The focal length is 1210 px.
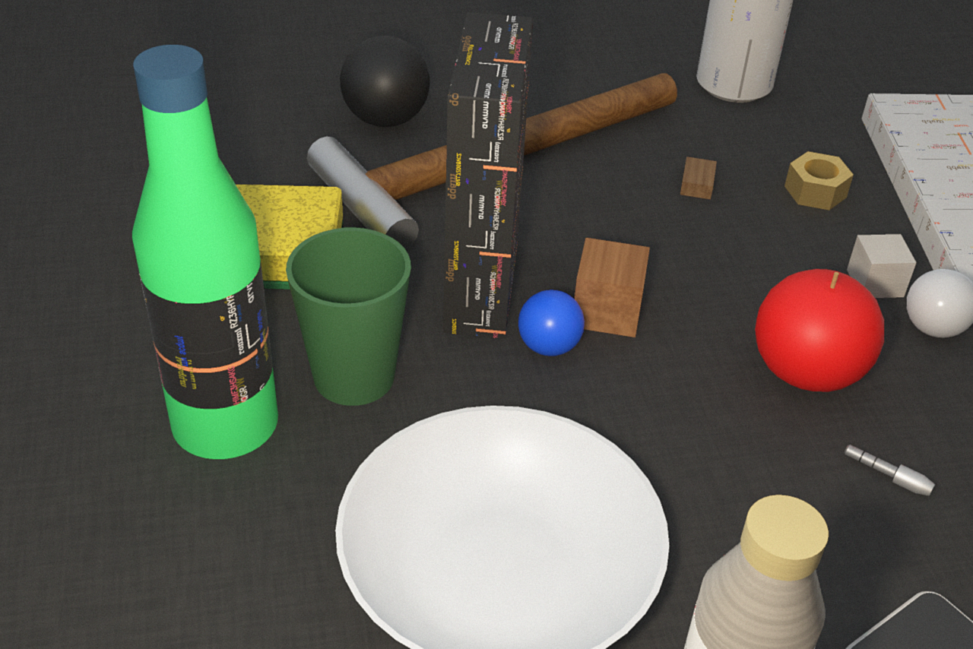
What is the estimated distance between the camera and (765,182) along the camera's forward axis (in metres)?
0.882

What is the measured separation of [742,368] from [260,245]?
30.8 centimetres

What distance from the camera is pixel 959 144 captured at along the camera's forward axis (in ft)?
2.912

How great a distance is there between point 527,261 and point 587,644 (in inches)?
12.14

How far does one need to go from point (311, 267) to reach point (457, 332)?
110mm

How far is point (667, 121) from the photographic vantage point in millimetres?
937

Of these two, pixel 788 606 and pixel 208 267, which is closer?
pixel 788 606

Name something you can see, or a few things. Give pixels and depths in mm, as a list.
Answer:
- cup [350,331]: 652 mm
- hammer [429,167]: 842 mm

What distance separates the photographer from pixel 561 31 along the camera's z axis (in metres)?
1.034

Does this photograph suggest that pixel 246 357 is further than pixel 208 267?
Yes

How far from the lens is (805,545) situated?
1.456ft

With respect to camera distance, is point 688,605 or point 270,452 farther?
point 270,452

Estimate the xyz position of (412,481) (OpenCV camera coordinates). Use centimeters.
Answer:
(-3.9, 8.3, 64.0)

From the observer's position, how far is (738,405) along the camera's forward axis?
2.343 ft

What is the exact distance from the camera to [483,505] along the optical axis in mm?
646

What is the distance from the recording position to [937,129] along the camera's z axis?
0.901 m

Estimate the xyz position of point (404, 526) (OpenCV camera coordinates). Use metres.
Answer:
(-0.043, 0.105, 0.628)

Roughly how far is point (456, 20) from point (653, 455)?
0.506m
